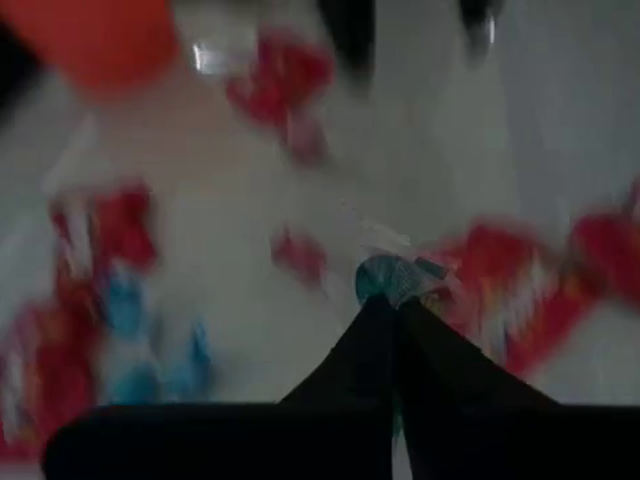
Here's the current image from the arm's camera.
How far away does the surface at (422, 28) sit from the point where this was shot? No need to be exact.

Around 36 cm

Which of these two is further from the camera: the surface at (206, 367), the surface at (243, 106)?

The surface at (243, 106)

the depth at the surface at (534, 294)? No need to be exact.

Around 19 cm

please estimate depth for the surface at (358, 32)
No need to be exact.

Around 14 cm

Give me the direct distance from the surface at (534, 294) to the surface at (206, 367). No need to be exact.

Around 16 cm

